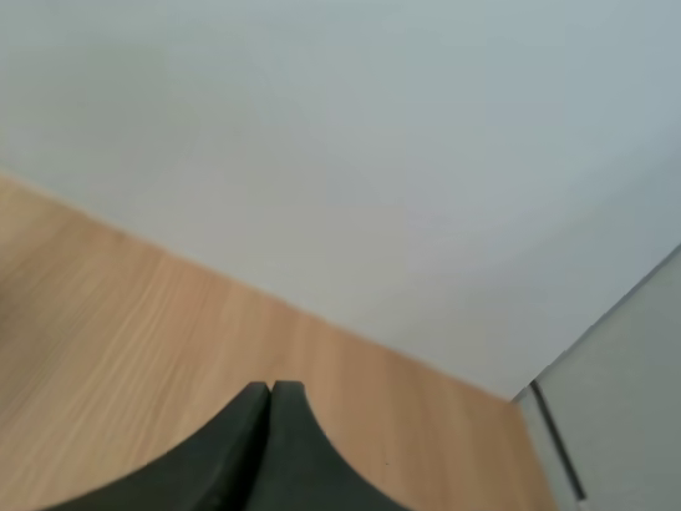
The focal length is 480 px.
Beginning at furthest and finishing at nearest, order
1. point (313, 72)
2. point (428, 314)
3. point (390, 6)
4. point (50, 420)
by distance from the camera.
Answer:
1. point (428, 314)
2. point (313, 72)
3. point (390, 6)
4. point (50, 420)

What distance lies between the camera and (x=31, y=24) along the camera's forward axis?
0.418 metres

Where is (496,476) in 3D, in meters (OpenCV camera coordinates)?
(0.170, 0.241, 0.520)

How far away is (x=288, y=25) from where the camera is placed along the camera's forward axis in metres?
0.416

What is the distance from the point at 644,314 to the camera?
1.778 ft

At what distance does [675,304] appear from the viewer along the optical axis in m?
0.516

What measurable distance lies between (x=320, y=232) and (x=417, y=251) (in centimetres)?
10.8

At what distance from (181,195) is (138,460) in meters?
0.266

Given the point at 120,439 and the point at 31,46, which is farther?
the point at 31,46

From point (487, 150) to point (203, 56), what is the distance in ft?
0.909

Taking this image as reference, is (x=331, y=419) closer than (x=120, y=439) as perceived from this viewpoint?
No

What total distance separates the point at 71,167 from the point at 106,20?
0.502 feet

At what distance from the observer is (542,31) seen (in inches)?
16.34

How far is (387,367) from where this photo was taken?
57.2cm

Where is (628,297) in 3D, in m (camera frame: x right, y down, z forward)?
(0.334, 0.049, 0.563)

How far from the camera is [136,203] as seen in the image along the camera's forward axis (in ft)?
1.664

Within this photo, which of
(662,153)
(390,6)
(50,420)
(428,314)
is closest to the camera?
(50,420)

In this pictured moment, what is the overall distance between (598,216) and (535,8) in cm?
22.0

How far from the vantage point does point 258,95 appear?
17.59 inches

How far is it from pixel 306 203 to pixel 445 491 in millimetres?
319

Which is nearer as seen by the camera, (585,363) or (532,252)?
(532,252)

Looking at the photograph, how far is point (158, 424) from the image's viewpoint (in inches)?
14.62

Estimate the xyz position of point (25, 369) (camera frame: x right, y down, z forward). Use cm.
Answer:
(-23.6, 8.6, 35.1)
